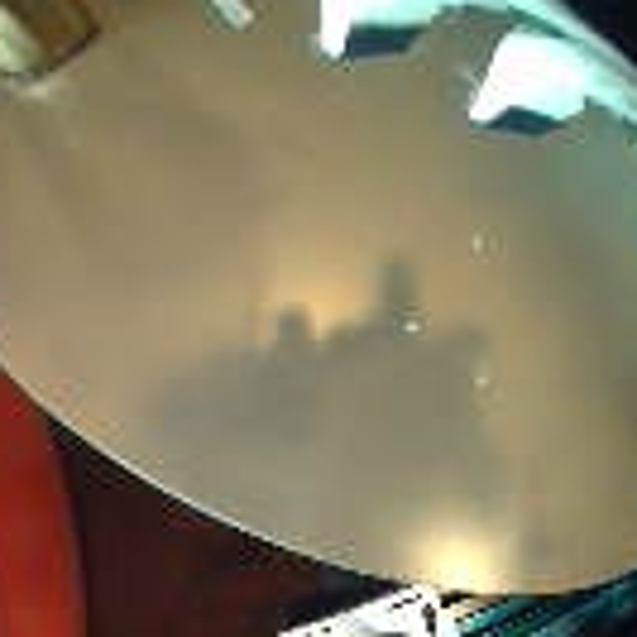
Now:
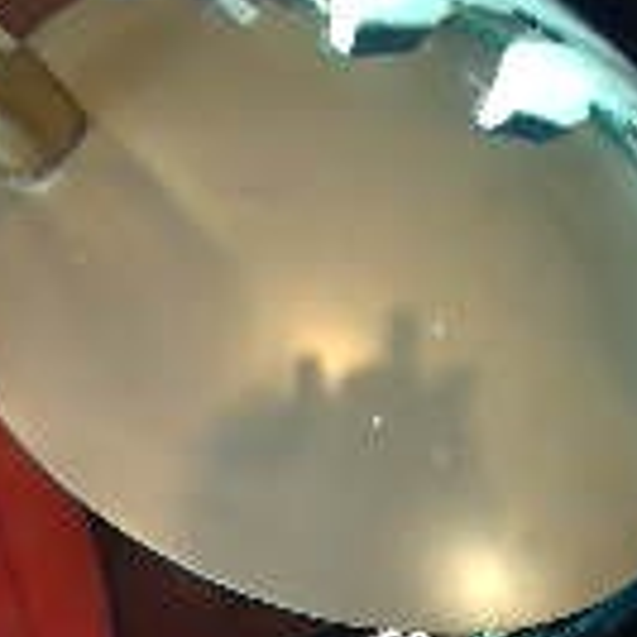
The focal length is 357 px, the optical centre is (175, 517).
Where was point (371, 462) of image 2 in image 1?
[399, 385]
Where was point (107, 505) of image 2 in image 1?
[80, 422]
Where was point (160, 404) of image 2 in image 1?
[152, 303]
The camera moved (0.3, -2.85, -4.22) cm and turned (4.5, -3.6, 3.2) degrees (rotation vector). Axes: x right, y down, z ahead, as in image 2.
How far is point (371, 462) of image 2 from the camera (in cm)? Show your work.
Same point in image 1: (399, 385)
Lens distortion: too large to triangulate
Estimated depth ≈ 19.8 cm
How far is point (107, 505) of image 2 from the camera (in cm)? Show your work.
Same point in image 1: (80, 422)
Lens distortion: small
Without the rotation = (80, 422) rotated by (-4.5, 3.6, -3.2) degrees = (101, 457)
Parallax in y = 457 − 505 = -48 px
Pixels from centre = 457 − 517 = -60 px
Depth = (focal length × move down − pixels from centre × move ahead) / parallax = (357 × (-2.85) − (-60) × (-4.22)) / (-48) = (-1017.45 − 253.2) / (-48) = -1270.65 / (-48) = 26.5 cm
